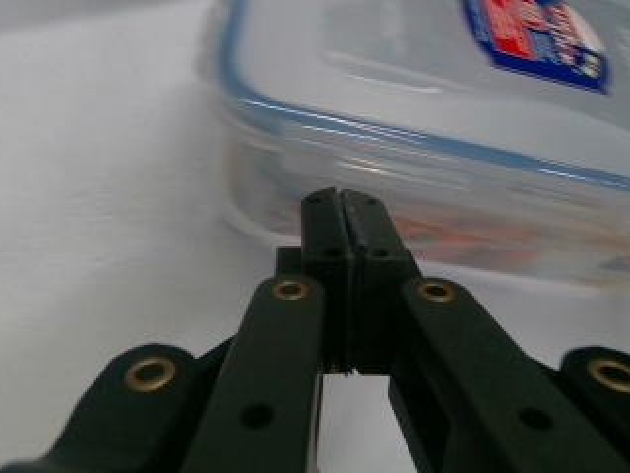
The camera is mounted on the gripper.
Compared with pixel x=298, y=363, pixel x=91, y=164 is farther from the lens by 0.10m.
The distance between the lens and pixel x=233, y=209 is 0.17m.
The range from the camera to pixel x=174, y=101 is 0.19m.
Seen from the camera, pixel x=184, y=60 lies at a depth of 0.20m.
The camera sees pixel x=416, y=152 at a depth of 0.12m.
